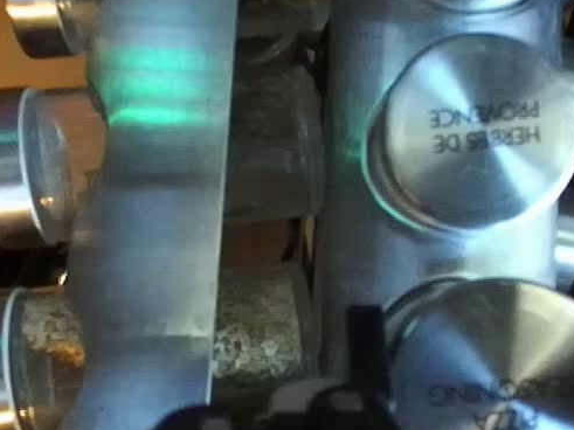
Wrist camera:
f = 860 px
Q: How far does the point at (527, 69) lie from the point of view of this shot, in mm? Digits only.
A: 175
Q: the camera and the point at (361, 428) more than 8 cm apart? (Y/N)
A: Y
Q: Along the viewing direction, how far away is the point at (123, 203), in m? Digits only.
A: 0.18
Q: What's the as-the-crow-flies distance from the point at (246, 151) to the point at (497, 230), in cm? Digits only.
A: 6
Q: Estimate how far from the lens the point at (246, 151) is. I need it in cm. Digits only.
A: 20
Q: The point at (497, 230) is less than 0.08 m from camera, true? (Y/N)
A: N
